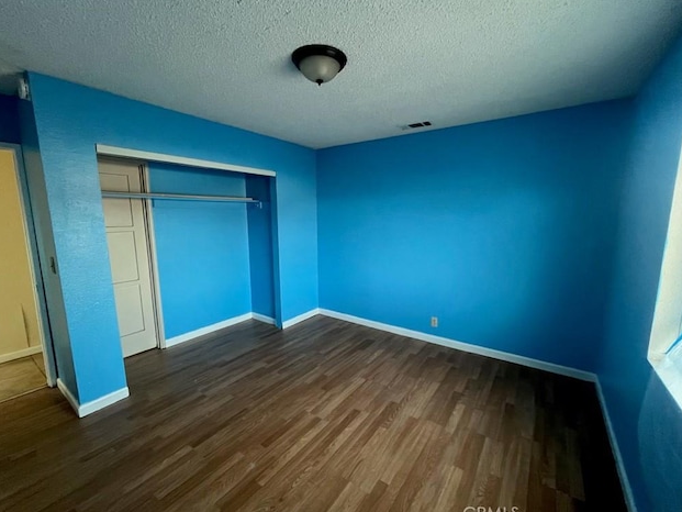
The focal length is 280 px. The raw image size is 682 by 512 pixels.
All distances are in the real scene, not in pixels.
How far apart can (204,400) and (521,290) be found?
3.09 meters

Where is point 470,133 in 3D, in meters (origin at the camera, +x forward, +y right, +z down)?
(2.92, 1.33, -1.25)

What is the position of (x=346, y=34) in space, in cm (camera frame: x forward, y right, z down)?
(142, 3, -110)

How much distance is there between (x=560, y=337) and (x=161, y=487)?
3.30 meters

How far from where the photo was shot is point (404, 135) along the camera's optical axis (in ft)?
10.9

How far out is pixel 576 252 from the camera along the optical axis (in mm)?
2510

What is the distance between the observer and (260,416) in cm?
216

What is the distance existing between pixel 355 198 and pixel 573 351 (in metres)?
2.83

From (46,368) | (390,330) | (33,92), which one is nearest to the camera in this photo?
(33,92)

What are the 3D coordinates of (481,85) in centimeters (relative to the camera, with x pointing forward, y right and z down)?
(202, 100, -121)

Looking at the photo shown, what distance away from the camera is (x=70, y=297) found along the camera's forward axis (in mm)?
2033

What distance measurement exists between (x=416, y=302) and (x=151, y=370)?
2974 mm

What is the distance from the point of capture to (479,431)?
79.3 inches

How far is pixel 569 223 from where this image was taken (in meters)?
2.52

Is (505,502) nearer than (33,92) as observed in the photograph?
Yes

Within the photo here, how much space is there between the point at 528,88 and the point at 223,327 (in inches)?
162

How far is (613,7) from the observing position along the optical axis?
125 cm

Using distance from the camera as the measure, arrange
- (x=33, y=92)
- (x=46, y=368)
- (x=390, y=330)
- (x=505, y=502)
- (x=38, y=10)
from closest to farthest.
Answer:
(x=38, y=10) < (x=505, y=502) < (x=33, y=92) < (x=46, y=368) < (x=390, y=330)

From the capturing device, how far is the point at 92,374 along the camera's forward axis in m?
2.18

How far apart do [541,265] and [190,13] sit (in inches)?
124

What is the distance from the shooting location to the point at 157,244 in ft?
10.4

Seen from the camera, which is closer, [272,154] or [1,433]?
[1,433]
